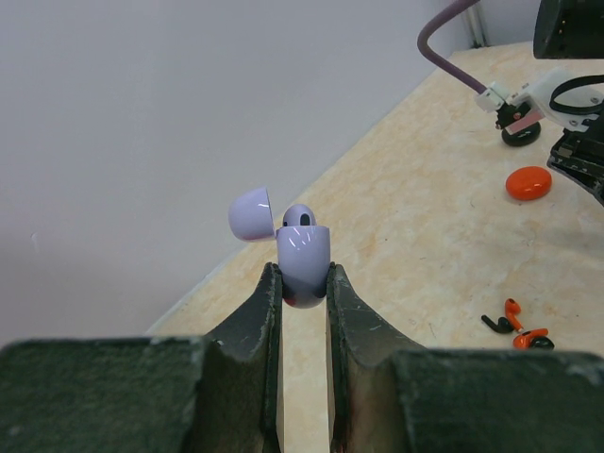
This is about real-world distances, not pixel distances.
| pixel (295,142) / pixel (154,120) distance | 259 mm |
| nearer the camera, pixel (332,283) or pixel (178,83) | pixel (332,283) |
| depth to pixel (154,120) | 579 mm |
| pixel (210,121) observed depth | 624 mm |
